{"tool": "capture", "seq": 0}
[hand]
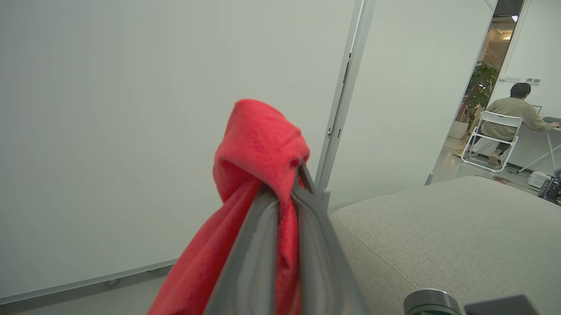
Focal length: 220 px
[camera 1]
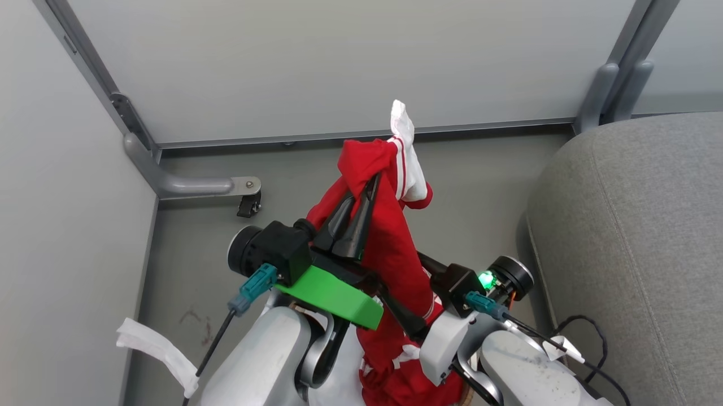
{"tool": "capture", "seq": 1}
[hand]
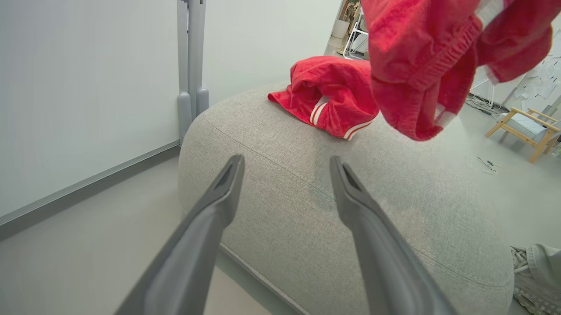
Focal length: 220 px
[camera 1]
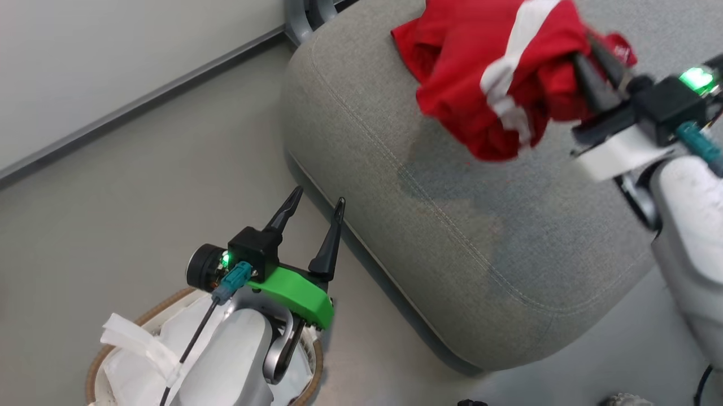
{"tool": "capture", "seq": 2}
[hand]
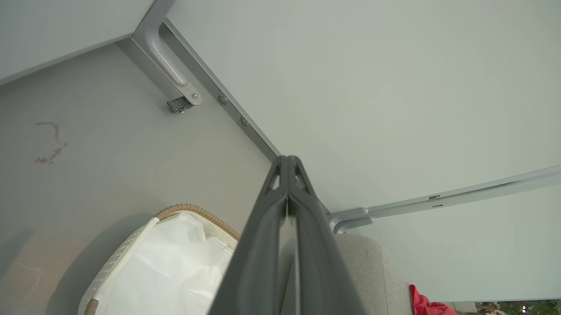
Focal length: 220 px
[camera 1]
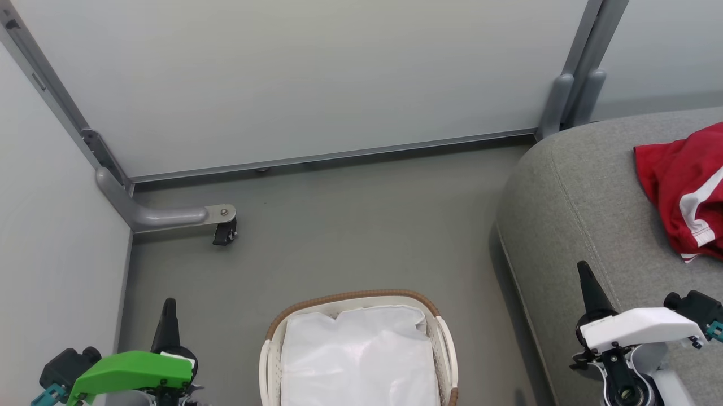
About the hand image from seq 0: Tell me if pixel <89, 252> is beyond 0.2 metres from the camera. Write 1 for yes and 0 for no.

1

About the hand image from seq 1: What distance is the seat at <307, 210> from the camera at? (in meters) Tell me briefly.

The seat at <307, 210> sits about 0.279 metres away.

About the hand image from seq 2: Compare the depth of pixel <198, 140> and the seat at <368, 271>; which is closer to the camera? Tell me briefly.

The seat at <368, 271>, by the look of it.

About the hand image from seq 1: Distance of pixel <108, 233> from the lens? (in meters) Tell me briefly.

0.465 metres, roughly.

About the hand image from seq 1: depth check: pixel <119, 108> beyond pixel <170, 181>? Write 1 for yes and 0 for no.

0

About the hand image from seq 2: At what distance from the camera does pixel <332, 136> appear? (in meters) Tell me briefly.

It's roughly 0.676 metres from the lens.

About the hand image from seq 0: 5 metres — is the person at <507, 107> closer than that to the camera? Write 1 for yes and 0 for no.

1

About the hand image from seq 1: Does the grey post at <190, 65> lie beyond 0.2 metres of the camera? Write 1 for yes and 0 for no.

1

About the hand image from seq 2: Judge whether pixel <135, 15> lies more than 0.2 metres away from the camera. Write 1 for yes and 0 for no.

1

